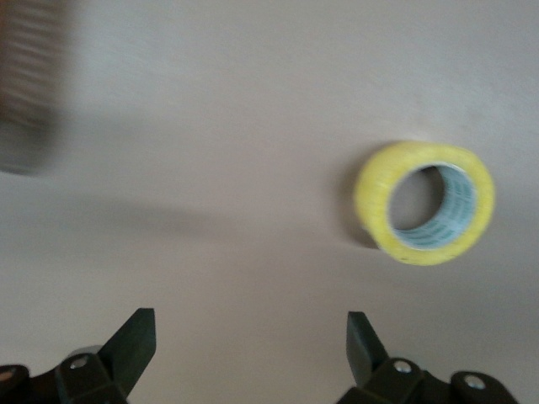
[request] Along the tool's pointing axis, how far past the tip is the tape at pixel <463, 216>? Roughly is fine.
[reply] 6 in
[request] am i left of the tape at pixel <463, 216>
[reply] yes
